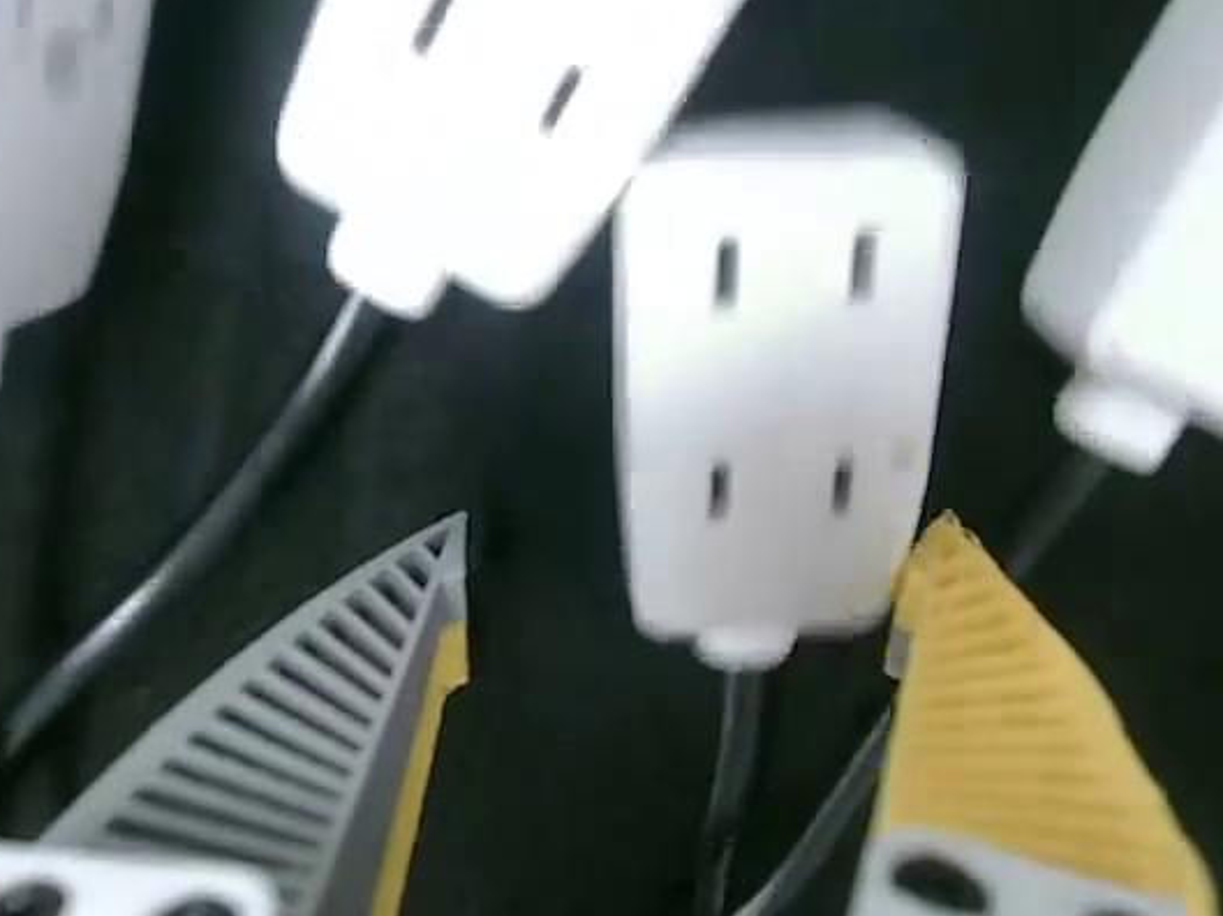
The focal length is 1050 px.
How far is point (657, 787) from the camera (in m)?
0.144
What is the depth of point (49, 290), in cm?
10.1
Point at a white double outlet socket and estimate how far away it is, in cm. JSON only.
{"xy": [789, 375], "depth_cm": 10.9}
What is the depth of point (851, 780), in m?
0.137
